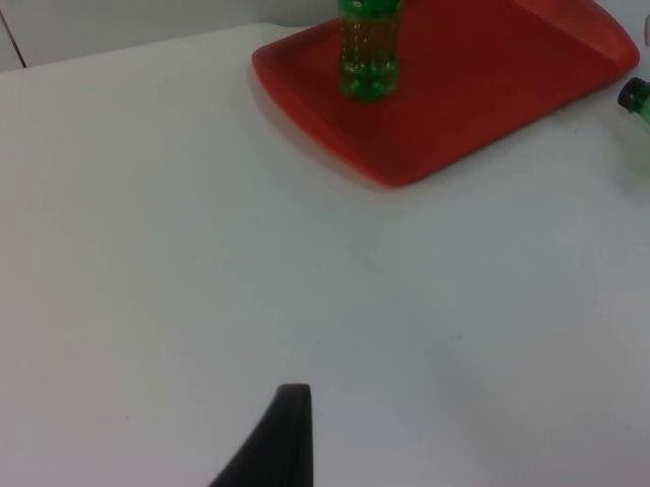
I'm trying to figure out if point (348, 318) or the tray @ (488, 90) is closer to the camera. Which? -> point (348, 318)
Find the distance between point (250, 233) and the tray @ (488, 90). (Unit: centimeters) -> 30.1
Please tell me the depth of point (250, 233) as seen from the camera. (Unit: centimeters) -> 53.0
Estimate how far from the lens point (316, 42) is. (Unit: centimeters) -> 70.3
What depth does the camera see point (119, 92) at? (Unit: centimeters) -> 65.9
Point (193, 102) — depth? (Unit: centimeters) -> 64.8
